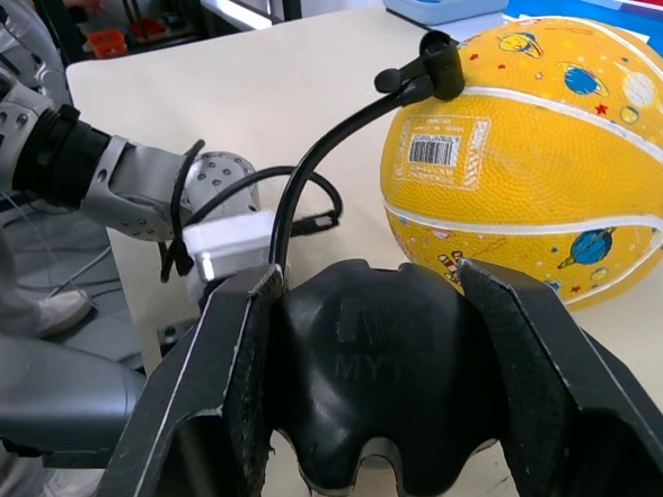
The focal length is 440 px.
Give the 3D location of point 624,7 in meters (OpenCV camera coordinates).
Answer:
(0.315, -0.260, 0.472)

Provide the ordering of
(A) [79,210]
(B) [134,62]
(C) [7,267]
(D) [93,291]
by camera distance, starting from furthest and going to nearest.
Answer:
(D) [93,291] > (C) [7,267] > (B) [134,62] > (A) [79,210]

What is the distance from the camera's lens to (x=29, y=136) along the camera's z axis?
263 mm

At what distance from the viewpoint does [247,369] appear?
69mm

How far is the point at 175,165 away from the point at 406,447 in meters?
0.27

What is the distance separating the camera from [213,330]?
0.226 ft

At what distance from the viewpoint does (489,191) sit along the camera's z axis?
20.5 cm

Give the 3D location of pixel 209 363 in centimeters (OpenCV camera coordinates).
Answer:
(-1.8, 1.7, 6.3)

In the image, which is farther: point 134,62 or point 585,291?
point 134,62

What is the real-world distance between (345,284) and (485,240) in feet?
0.49

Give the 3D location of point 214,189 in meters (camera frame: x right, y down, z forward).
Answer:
(-0.074, -0.038, 0.282)

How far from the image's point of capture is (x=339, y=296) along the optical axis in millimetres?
82

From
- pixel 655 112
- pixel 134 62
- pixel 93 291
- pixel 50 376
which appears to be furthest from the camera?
pixel 93 291

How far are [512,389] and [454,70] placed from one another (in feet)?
0.55

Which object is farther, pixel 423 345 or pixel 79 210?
pixel 79 210

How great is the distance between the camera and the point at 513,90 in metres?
0.20

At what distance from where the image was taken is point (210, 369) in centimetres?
6.3

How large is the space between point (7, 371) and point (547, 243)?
0.43 metres

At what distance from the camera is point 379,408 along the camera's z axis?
0.07 meters

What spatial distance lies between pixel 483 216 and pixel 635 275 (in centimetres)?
9.3

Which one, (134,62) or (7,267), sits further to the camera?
(7,267)

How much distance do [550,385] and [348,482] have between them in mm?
33

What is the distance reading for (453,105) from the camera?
211 millimetres
